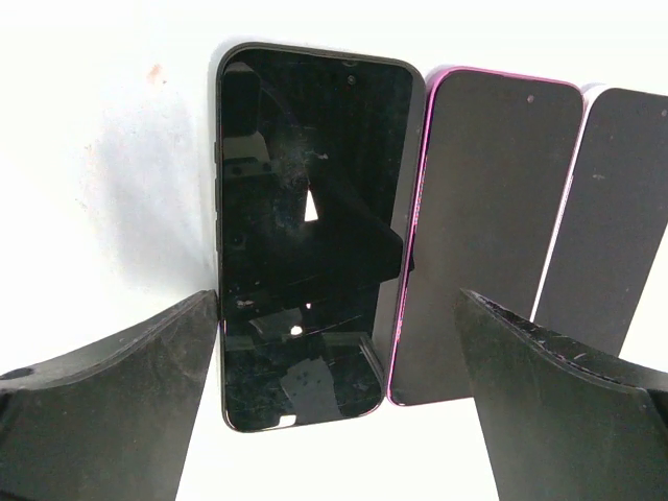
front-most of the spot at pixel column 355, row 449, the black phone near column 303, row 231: The black phone near column 303, row 231
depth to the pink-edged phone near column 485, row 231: 17.2 cm
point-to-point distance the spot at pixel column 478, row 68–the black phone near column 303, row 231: 8.9 cm
